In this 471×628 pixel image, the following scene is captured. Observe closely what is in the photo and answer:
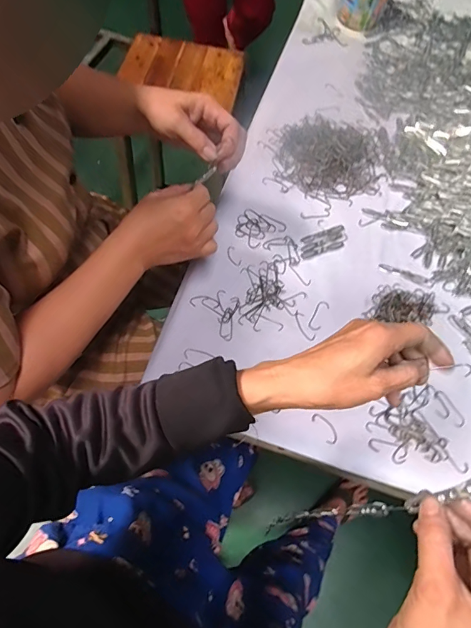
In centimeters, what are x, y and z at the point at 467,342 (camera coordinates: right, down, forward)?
(30.1, 3.9, 53.3)

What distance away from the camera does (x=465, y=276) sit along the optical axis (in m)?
0.579

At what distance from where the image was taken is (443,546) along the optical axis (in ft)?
0.783

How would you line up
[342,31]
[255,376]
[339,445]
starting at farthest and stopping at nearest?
[342,31]
[339,445]
[255,376]

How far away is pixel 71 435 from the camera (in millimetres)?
298

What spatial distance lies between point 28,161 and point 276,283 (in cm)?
31.5

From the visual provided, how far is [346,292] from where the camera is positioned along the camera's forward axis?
1.823 feet

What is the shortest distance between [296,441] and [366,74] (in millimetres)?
678

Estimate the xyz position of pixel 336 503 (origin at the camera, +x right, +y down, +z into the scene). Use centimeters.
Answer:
(27.9, 52.8, 110.2)

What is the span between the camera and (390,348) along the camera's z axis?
11.62 inches

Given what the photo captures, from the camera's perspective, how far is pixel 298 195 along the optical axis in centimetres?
63.8

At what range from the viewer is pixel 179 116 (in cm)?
46.3

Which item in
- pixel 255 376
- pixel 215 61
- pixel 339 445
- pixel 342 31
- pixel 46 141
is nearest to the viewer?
pixel 255 376

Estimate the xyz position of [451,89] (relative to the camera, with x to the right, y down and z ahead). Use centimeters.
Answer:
(37.1, -38.0, 74.2)

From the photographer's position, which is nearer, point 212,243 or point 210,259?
point 212,243

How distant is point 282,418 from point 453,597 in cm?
26.0

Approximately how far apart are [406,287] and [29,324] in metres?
0.466

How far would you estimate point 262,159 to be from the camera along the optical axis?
66.9 cm

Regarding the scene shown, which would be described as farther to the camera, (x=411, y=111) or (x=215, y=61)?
(x=215, y=61)

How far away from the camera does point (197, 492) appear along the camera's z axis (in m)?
0.550

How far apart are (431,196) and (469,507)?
0.512 meters

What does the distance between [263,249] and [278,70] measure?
0.396 meters

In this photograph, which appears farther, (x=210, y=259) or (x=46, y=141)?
(x=210, y=259)
